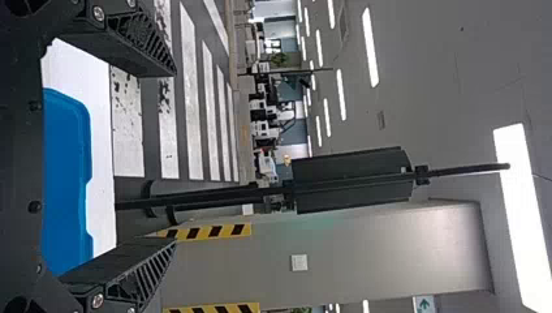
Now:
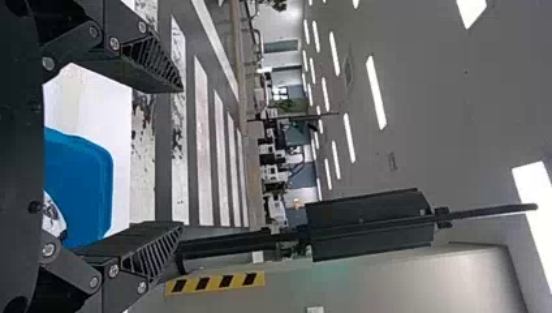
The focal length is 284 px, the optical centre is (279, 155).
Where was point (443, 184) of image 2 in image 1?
[428, 144]
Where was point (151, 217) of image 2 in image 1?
[139, 171]
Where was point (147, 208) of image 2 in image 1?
[134, 161]
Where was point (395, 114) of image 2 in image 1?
[386, 71]
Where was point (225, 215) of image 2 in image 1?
[215, 170]
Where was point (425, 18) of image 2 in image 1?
out of view
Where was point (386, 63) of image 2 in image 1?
[382, 16]
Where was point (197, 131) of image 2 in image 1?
[185, 84]
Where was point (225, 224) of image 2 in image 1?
[215, 179]
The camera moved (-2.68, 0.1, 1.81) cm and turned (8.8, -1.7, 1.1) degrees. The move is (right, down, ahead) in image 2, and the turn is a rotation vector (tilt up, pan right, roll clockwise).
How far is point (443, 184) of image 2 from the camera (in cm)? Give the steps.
Same point in image 1: (428, 144)
Lens distortion: small
Without the rotation = (428, 144) rotated by (-8.8, 1.7, -1.1) degrees = (440, 185)
Parallax in x = 440 - 443 = -3 px, too small to triangulate
Estimated depth ≈ 297.8 cm
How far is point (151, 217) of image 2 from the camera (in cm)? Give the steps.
Same point in image 1: (139, 171)
Lens distortion: small
Without the rotation = (139, 171) rotated by (-8.8, 1.7, -1.1) degrees = (147, 218)
Parallax in x = 147 - 151 = -4 px, too small to triangulate
Estimated depth ≈ 222.0 cm
